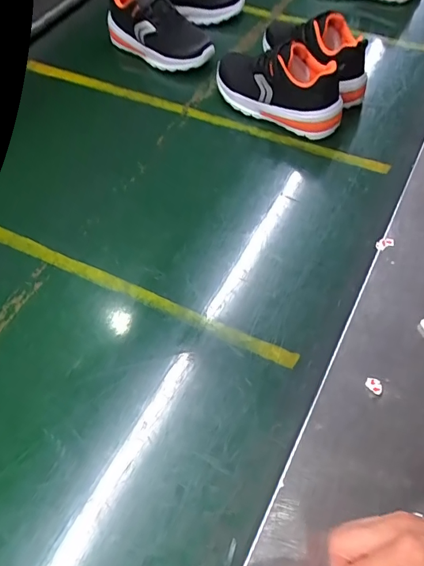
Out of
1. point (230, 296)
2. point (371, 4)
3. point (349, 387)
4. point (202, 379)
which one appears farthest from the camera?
point (371, 4)

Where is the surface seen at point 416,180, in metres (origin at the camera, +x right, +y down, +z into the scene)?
(0.274, -0.137, 0.574)

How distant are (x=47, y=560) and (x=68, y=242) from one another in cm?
37.5

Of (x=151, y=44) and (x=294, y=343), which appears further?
(x=151, y=44)

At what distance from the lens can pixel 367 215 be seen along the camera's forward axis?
578 mm

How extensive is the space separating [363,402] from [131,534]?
0.255 m

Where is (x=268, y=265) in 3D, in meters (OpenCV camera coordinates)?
(0.073, -0.021, 0.553)

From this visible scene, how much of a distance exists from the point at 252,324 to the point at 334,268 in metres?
0.131

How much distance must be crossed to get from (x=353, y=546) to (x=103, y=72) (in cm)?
94.3

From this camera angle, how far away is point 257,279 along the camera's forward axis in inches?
21.21

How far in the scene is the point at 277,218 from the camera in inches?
23.34

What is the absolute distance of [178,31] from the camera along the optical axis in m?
0.763

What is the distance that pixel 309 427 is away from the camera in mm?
403

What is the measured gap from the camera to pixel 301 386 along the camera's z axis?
0.457 m

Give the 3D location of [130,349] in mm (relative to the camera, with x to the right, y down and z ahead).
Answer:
(-94, 77, 493)

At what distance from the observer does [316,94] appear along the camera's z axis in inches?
24.84

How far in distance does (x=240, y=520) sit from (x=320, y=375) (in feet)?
0.551

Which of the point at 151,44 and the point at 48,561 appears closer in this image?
the point at 48,561

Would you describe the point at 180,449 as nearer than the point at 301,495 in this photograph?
No

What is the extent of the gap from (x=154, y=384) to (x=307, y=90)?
0.464 metres

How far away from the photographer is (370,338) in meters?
0.454

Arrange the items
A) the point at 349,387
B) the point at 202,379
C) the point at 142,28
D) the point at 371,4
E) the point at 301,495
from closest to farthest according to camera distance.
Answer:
the point at 301,495
the point at 349,387
the point at 202,379
the point at 142,28
the point at 371,4

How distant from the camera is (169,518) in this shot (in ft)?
1.279
